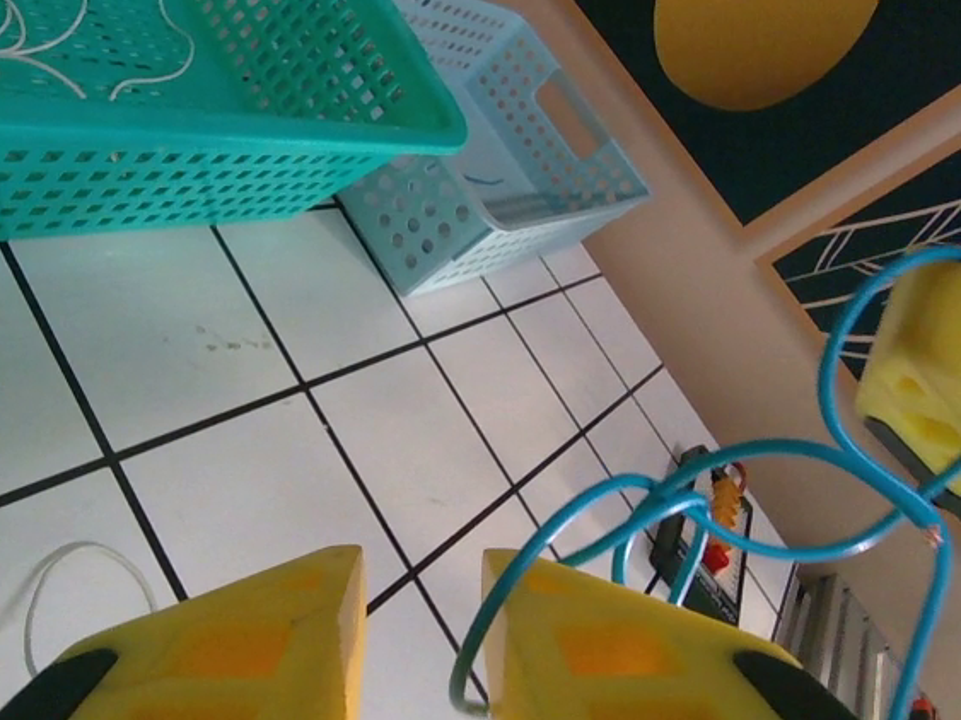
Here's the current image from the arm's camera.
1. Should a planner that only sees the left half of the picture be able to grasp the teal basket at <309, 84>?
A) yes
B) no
A) yes
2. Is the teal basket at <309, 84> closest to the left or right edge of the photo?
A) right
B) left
B) left
